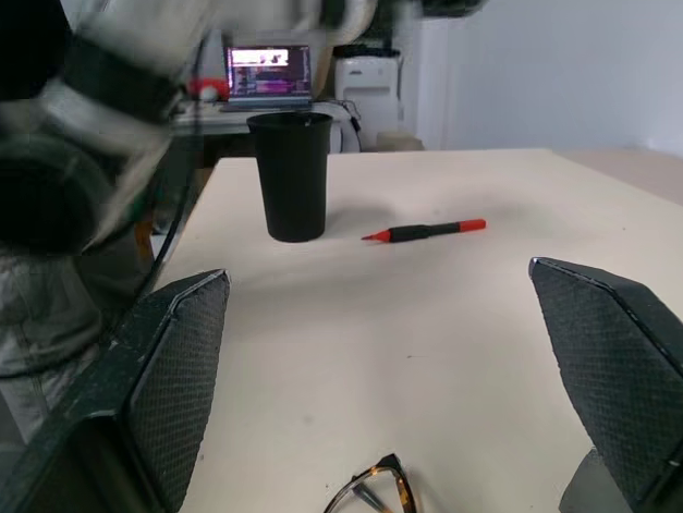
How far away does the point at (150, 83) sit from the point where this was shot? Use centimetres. 24.0
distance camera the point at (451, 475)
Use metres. 0.195
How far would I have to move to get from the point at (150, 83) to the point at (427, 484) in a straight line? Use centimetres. 25.4
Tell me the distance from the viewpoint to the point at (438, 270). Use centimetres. 36.8
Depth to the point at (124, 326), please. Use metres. 0.068
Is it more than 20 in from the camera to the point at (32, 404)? Yes.
